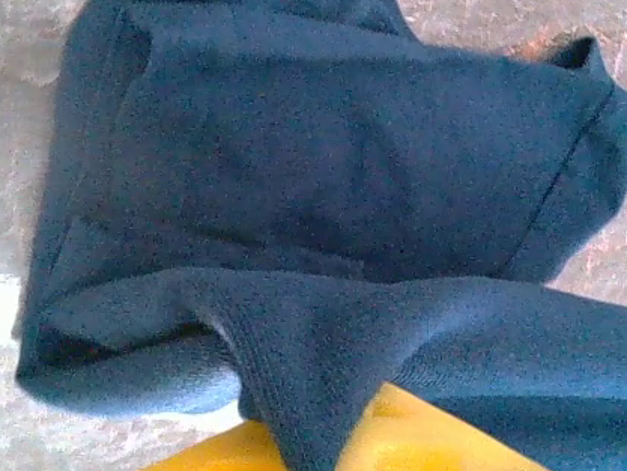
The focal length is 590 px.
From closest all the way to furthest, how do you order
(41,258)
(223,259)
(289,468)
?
(289,468) < (41,258) < (223,259)

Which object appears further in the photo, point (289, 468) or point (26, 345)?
point (26, 345)

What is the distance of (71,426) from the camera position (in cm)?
22.2

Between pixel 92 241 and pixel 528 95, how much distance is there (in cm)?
18.0

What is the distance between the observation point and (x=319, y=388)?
85 millimetres

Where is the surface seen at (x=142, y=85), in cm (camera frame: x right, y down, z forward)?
(-4.9, -4.3, 16.8)

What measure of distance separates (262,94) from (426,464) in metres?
0.14

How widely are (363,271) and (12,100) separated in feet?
0.46

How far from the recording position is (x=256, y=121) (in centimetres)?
19.1

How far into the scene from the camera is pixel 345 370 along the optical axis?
0.09m

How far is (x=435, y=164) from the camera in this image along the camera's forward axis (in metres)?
0.24

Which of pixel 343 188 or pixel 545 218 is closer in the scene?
pixel 343 188

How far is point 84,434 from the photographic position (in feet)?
0.74

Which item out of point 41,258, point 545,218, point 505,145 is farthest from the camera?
point 545,218

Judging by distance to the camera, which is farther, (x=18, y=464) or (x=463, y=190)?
(x=463, y=190)

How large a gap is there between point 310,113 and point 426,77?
49 mm

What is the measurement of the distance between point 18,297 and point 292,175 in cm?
9.8

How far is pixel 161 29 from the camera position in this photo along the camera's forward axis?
6.12 inches

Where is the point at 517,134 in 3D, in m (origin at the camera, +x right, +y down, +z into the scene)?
(0.088, -0.043, 0.250)

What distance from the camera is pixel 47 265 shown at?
185mm

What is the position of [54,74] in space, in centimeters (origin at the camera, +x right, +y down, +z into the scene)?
(-7.5, -4.7, 16.9)

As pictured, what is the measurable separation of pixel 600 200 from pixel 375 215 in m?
0.12

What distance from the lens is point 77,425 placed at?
0.22 metres
